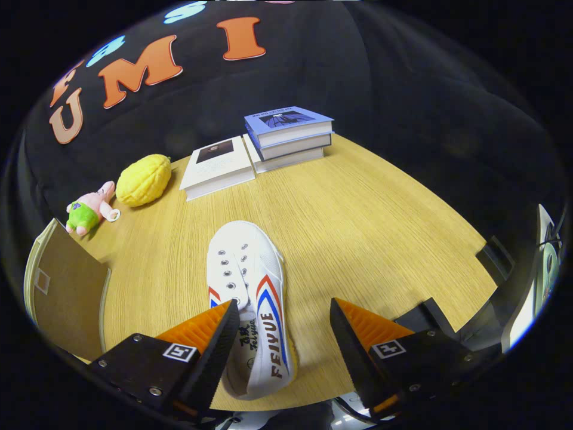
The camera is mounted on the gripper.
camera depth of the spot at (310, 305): 19.0 centimeters
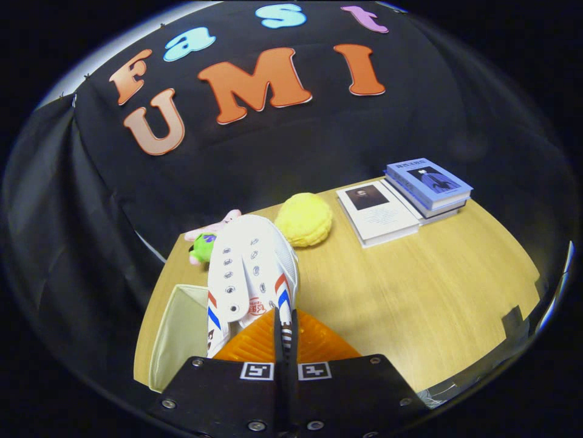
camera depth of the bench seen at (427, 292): 31.0 centimeters
